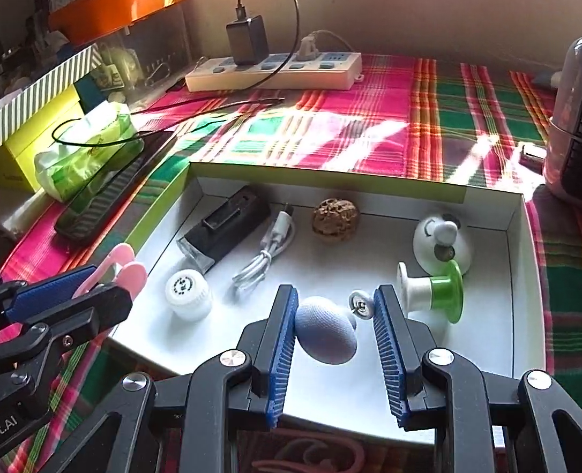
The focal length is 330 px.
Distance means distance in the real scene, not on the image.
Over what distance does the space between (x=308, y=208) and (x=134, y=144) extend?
0.847 feet

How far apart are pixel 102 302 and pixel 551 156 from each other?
0.939 ft

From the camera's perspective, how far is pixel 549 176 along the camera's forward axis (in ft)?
0.61

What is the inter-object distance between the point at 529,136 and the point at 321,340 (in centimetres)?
29.9

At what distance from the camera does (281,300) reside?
109 millimetres

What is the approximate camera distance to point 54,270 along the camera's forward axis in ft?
0.82

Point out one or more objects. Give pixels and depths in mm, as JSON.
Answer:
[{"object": "shallow white box", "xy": [334, 179], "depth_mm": 208}]

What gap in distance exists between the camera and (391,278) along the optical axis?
185 millimetres

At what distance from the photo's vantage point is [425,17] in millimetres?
381

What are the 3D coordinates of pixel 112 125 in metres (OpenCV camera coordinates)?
(-0.214, -0.124, 0.333)

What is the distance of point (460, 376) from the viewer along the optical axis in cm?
6.7

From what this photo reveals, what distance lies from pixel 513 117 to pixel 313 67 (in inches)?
9.47

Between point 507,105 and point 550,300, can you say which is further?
point 507,105

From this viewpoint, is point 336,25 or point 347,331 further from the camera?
point 336,25

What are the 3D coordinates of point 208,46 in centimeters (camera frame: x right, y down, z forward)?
(-17.3, -36.7, 56.0)

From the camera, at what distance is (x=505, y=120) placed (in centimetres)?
27.4

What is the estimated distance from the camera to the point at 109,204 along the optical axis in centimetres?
28.3

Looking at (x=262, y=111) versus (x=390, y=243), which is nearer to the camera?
(x=390, y=243)
